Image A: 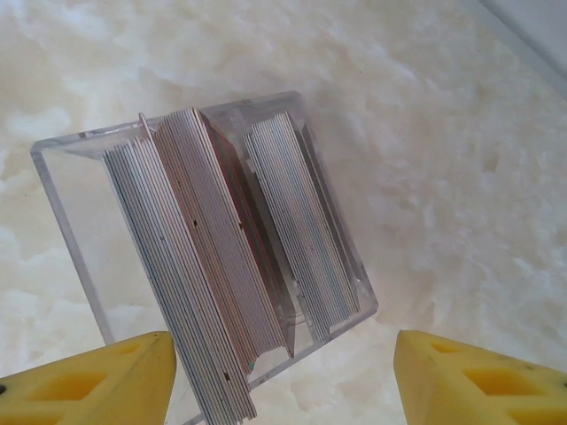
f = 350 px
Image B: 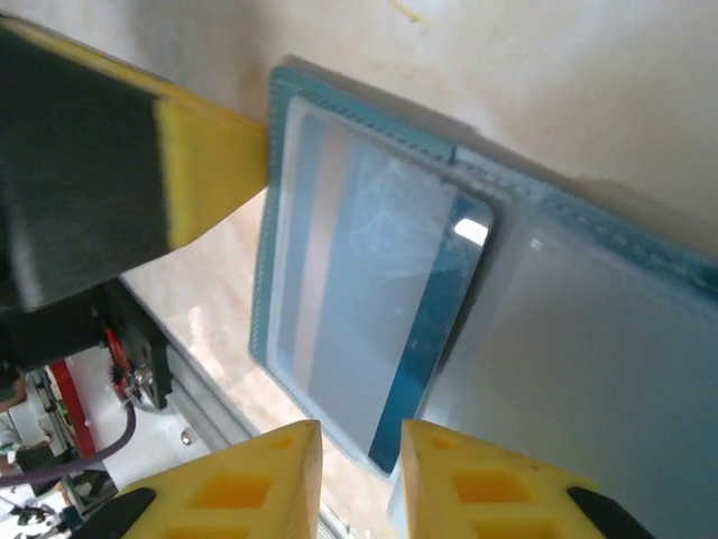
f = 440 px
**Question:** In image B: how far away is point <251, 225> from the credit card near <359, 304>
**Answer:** 5.8 centimeters

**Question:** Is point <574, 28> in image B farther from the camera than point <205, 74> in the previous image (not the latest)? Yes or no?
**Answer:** No

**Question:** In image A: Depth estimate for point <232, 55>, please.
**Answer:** 19.1 centimeters

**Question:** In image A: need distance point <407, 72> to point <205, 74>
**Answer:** 12.7 centimeters

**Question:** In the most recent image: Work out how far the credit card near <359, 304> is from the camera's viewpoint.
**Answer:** 11.4 centimeters

